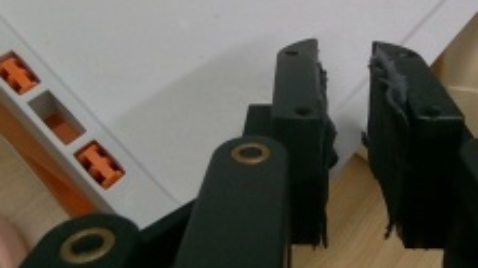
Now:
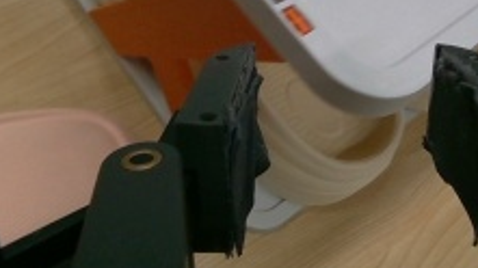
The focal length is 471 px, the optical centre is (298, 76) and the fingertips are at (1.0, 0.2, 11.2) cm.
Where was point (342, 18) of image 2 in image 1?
[179, 136]
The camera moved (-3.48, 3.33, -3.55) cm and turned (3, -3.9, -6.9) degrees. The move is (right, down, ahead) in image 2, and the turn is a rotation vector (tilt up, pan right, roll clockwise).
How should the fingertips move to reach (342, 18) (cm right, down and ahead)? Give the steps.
In image 1: (179, 136)
Lens distortion: small
Without the rotation = (179, 136) rotated by (-3, 3.9, 6.9) degrees = (204, 147)
Parallax in x = 204 - 342 = -138 px
Pixels from centre = 204 - 298 = -94 px
Depth = (focal length × move right - pixels from centre × move ahead) / parallax = (471 × (-3.48) - (-94) × (-3.55)) / (-138) = (-1639.08 - 333.7) / (-138) = -1972.78 / (-138) = 14.3 cm
Right of the camera = (x - centre x) × depth / focal length = (342 - 298) × 14.3 / 471 = 1.3 cm
Down from the camera = (y - centre y) × depth / focal length = (18 - 76) × 14.3 / 471 = -1.8 cm
From the fingertips = (right, down, depth) - fingertips = (1.3, -1.8, 14.3) - (1.0, 0.2, 11.2) = (0.3, -2.0, 3.1) cm
If I closed now, would that point be between the fingertips? no
